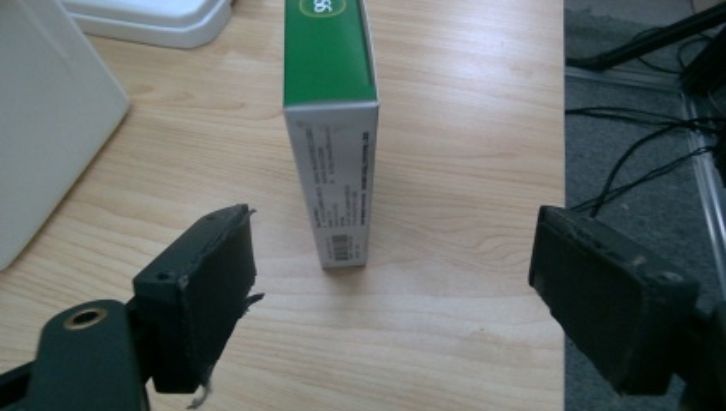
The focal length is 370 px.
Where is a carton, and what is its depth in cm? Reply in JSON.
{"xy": [334, 146], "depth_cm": 12.5}
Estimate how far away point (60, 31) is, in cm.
22.6
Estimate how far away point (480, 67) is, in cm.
31.2
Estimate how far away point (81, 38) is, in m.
0.24
